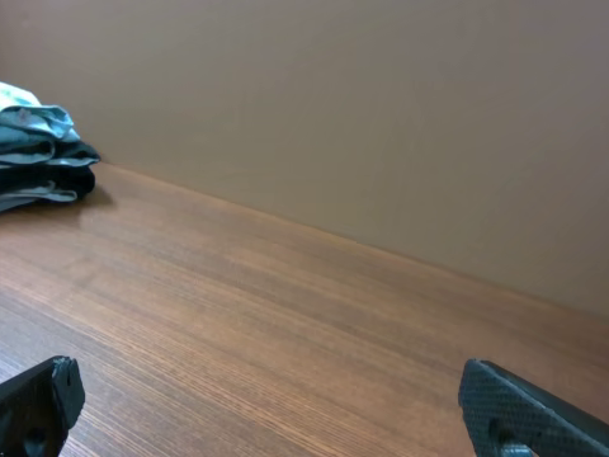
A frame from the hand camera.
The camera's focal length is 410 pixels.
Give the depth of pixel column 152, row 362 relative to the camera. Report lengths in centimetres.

Somewhere near 34.3 cm.

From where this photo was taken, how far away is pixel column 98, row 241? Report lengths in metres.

Maybe 0.504 m.

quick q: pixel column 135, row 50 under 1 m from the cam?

Yep.

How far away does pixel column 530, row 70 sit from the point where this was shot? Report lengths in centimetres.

The depth is 49.6 cm.

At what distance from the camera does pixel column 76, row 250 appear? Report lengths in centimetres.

That's 47.6 cm.

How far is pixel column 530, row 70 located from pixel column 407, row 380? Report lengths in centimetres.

They're about 38.0 cm apart.

